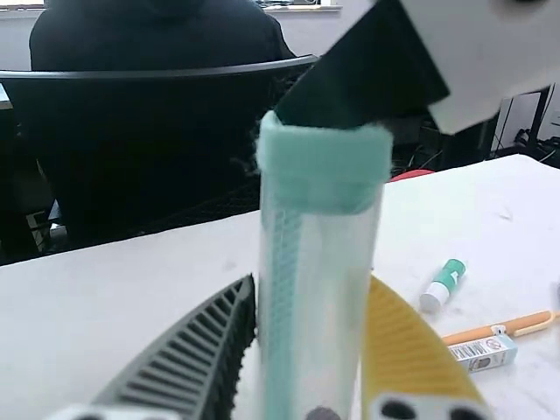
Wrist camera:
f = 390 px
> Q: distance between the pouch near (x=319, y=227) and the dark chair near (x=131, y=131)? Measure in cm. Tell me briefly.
As the crow flies, the pouch near (x=319, y=227) to the dark chair near (x=131, y=131) is 57 cm.
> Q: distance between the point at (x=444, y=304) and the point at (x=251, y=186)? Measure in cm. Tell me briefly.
As the crow flies, the point at (x=444, y=304) to the point at (x=251, y=186) is 51 cm.
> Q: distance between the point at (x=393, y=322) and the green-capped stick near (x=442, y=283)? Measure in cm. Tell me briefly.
As the crow flies, the point at (x=393, y=322) to the green-capped stick near (x=442, y=283) is 30 cm.
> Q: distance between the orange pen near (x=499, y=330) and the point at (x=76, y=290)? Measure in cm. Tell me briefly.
As the crow flies, the orange pen near (x=499, y=330) to the point at (x=76, y=290) is 41 cm.
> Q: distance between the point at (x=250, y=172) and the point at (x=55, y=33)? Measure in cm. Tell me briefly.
As the crow flies, the point at (x=250, y=172) to the point at (x=55, y=33) is 40 cm.
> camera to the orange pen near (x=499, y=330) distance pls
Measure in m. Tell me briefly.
The orange pen near (x=499, y=330) is at a depth of 0.33 m.
